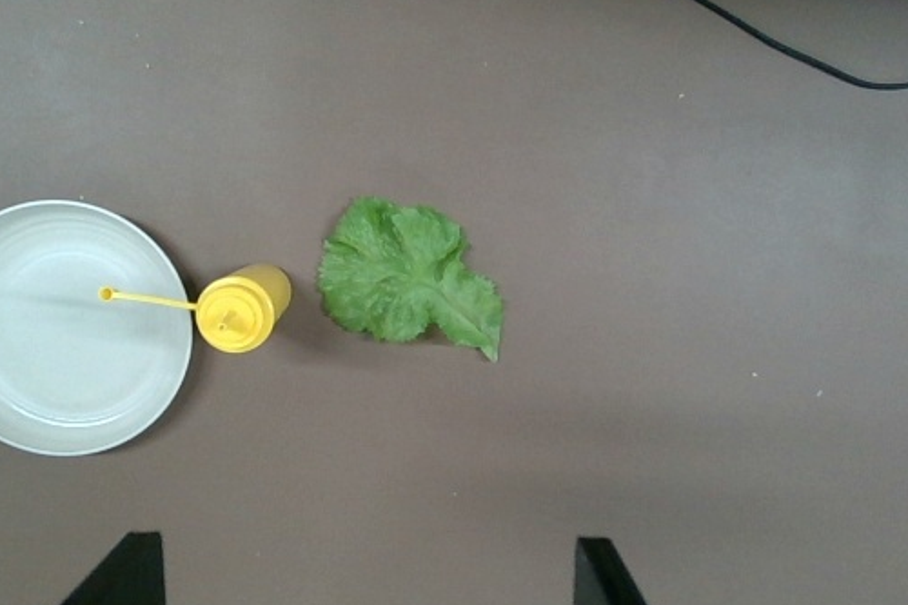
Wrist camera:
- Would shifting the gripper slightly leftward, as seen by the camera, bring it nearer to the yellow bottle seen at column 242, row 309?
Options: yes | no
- yes
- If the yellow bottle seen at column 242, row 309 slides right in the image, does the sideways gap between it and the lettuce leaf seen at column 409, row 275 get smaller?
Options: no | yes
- yes
